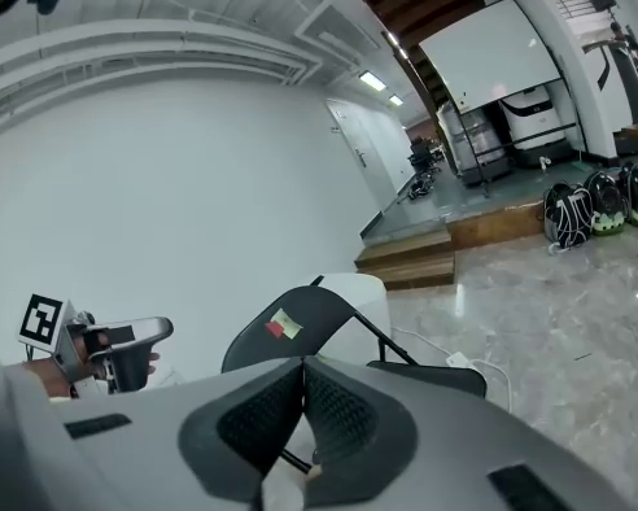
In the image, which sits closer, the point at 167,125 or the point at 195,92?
the point at 167,125

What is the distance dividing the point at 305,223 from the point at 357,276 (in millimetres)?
827

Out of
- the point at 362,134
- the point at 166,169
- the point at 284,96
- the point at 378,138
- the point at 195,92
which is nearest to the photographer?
the point at 166,169

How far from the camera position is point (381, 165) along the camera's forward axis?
12.054 feet

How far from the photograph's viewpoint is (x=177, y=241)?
1.000 metres

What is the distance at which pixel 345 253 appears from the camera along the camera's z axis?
2176 mm

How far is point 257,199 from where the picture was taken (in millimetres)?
1490

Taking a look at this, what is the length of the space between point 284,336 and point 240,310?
2.803 feet

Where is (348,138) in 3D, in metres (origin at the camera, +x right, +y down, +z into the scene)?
(0.499, -1.906, 2.935)

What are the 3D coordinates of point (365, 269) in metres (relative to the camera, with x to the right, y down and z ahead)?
(0.519, 0.151, 2.184)

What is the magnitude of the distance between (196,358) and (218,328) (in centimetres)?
22.4

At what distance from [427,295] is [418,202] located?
6.219 feet

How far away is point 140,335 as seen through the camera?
0.159 m

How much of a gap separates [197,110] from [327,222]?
1.597m

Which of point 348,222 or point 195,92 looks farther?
point 348,222

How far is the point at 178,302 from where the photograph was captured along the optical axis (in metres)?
0.934

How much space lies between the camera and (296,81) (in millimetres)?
2168

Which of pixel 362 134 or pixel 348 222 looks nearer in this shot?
pixel 348 222

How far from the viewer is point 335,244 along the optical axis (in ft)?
6.805

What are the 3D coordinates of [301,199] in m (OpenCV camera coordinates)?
(-0.165, -0.549, 1.858)

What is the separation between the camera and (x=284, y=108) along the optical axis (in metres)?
2.007

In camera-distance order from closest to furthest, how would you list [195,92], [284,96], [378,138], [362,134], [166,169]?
[166,169] < [195,92] < [284,96] < [362,134] < [378,138]

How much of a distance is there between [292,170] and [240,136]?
587 mm
